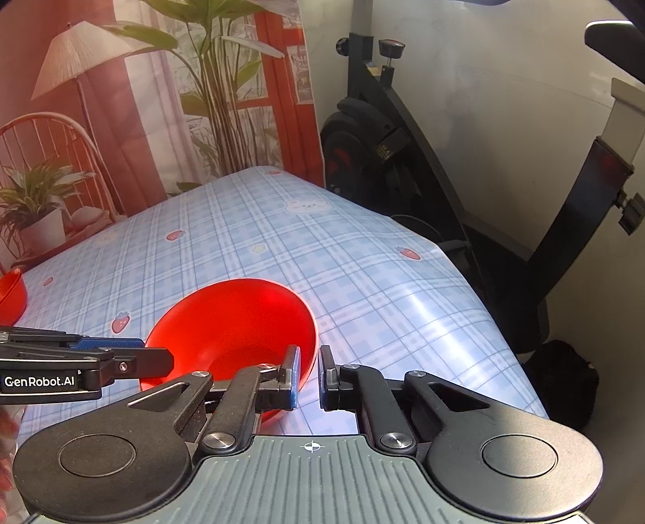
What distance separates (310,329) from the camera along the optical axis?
0.163 metres

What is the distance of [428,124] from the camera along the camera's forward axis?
814 millimetres

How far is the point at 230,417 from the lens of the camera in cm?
6.6

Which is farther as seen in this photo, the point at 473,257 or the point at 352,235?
the point at 473,257

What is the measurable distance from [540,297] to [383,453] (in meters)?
0.500

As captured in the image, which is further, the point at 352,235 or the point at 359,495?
the point at 352,235

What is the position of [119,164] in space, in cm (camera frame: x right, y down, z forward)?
(-42.1, -26.1, 53.7)

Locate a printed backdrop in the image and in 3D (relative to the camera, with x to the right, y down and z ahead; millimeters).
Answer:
[121, 101], at (-391, -375, 452)

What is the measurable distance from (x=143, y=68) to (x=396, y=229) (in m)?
0.586

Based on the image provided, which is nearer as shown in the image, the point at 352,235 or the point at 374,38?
the point at 352,235

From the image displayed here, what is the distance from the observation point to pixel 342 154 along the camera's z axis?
0.797 meters

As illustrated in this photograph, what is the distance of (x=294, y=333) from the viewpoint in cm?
18.1

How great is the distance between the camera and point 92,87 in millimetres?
398

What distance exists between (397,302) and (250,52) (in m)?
0.602

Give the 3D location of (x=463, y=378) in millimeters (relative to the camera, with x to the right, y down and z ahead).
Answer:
(109, 69, 185)

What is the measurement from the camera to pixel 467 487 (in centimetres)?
3.9

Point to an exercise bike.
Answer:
[403, 153]

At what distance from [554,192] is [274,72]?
0.706m

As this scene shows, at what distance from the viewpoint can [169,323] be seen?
0.182 meters
